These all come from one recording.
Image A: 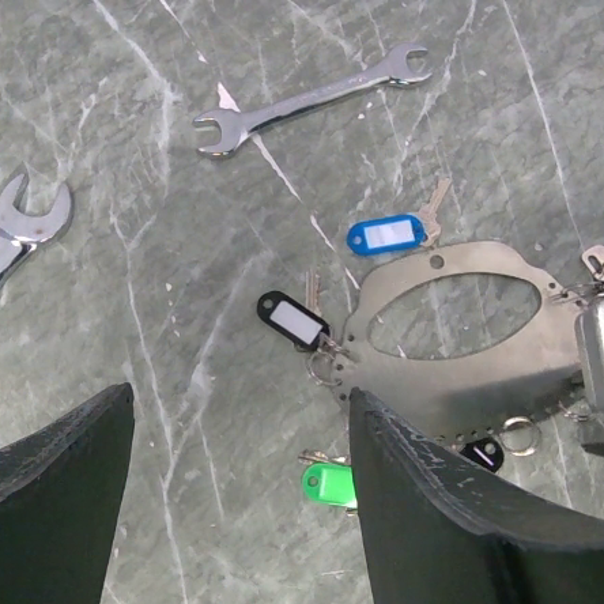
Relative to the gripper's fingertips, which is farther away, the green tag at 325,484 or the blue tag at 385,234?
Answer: blue tag
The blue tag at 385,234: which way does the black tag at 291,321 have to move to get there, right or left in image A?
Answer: right
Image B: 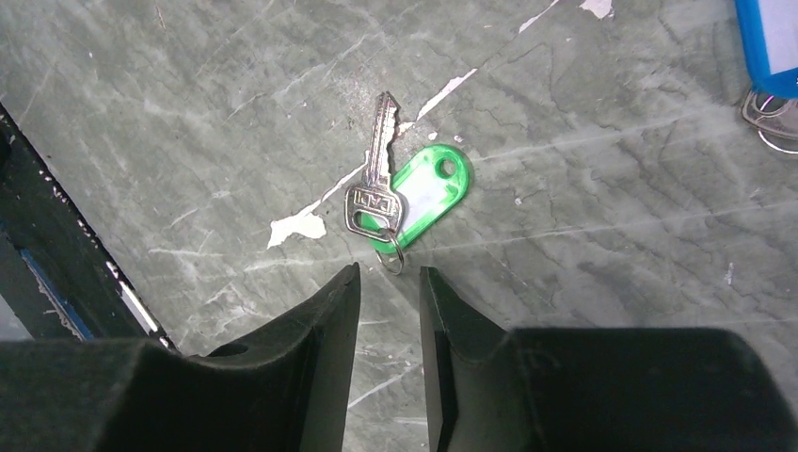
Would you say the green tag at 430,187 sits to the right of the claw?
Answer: Yes.
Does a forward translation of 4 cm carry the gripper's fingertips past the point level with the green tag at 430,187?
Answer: Yes.
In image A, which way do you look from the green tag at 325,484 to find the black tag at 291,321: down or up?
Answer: up
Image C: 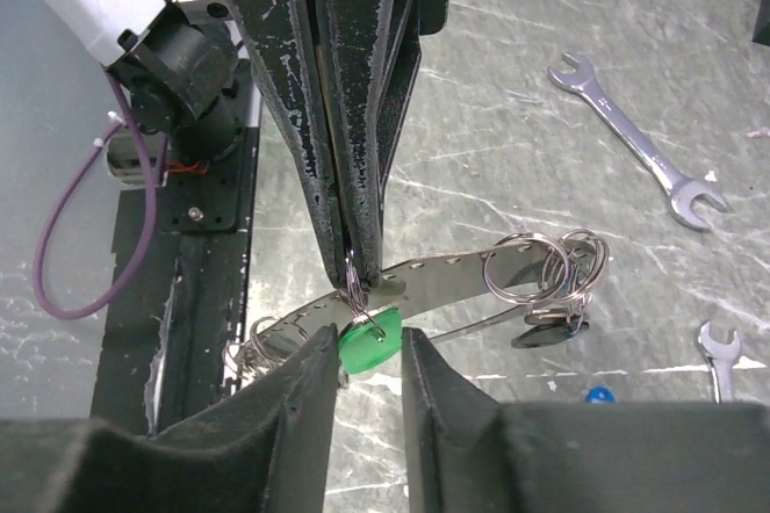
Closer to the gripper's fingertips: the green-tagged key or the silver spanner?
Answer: green-tagged key
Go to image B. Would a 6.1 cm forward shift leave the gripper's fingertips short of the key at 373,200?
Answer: No.
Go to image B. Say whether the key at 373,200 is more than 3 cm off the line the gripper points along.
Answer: No.
